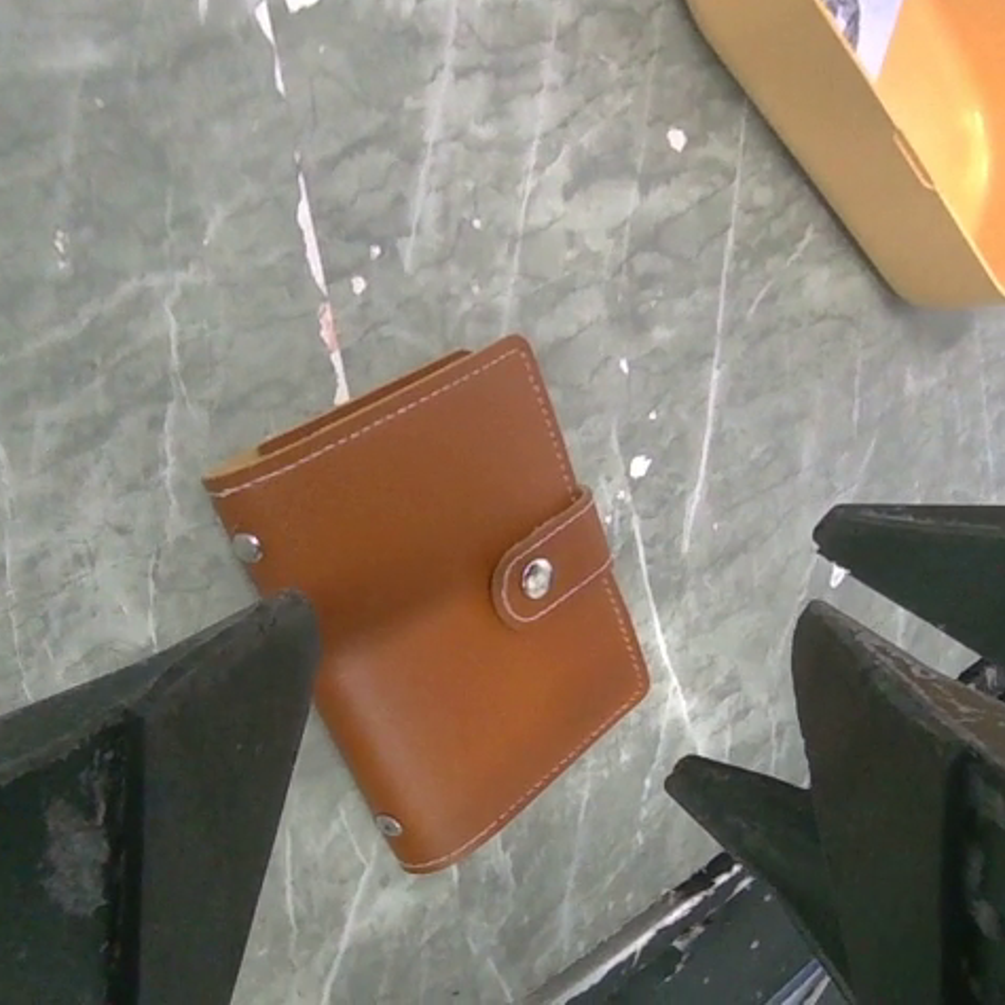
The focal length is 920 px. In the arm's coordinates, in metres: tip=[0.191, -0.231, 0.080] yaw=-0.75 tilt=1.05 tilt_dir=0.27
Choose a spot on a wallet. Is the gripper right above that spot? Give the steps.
Wallet: at (407, 508)
Where the gripper would land: (374, 573)
Error right in the image: about 0.008 m
Error up in the image: about 0.014 m
Image right, in the arm's axes = (cos(yaw), sin(yaw)) = (cos(-0.75), sin(-0.75)) = (0.732, -0.682)
Image up, in the arm's axes = (-sin(yaw), cos(yaw)) = (0.682, 0.732)
Move = error right * image right + error up * image up = 0.008 * (0.732, -0.682) + 0.014 * (0.682, 0.732) = (0.015, 0.005) m
New position = tip + move = (0.191, -0.231) + (0.015, 0.005) = (0.206, -0.226) m
Length of the move = sqrt(0.015^2 + 0.005^2) = 0.016 m
Lined up (within 0.02 m)? 0.016 < 0.02, so yes
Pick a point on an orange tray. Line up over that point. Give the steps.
Orange tray: at (955, 157)
Where the gripper would land: (374, 573)
Error right in the image: about 0.251 m
Error up in the image: about 0.143 m
Image right, in the arm's axes = (cos(yaw), sin(yaw)) = (cos(-0.75), sin(-0.75)) = (0.732, -0.682)
Image up, in the arm's axes = (-sin(yaw), cos(yaw)) = (0.682, 0.732)
Move = error right * image right + error up * image up = 0.251 * (0.732, -0.682) + 0.143 * (0.682, 0.732) = (0.281, -0.067) m
New position = tip + move = (0.191, -0.231) + (0.281, -0.067) = (0.472, -0.298) m
Length of the move = sqrt(0.281^2 + (-0.067)^2) = 0.289 m
Lined up before moving (within 0.02 m)? 0.289 >= 0.02, so no
